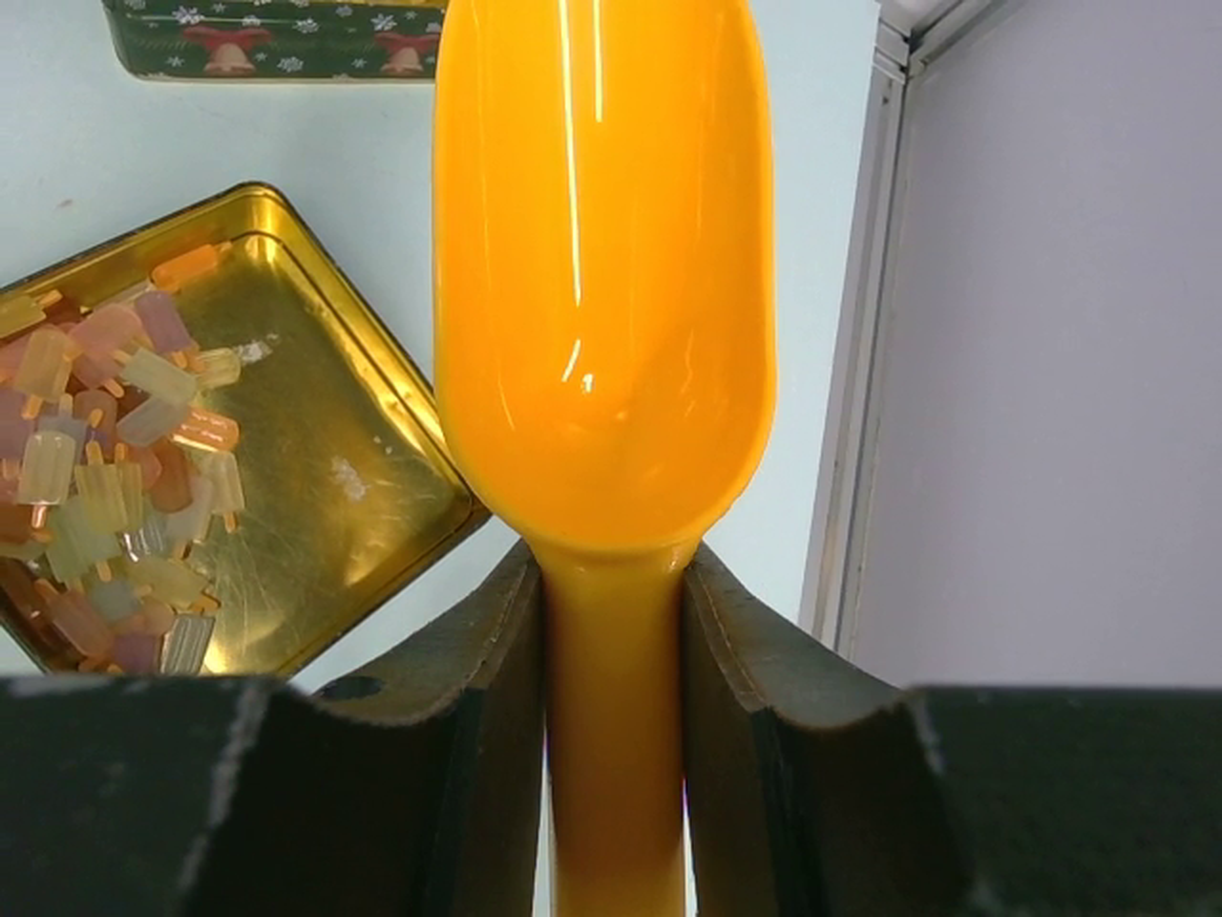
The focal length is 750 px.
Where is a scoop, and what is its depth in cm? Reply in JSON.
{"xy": [604, 142], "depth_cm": 11.7}
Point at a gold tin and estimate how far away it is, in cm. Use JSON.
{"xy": [358, 497], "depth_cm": 34.8}
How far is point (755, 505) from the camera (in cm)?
44.8
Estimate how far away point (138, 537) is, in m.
0.296
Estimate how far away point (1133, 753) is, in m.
0.032
